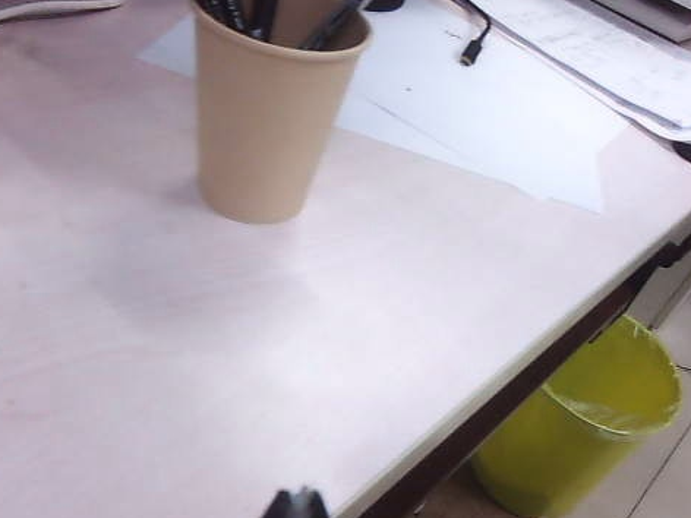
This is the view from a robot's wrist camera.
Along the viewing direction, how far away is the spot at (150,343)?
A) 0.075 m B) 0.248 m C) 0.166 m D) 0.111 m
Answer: B)
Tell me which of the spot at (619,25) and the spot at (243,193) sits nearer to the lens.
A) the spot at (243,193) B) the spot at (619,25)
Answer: A)
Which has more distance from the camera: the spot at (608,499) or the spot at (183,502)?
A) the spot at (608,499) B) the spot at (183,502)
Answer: A)
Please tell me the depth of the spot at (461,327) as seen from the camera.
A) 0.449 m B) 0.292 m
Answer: B)
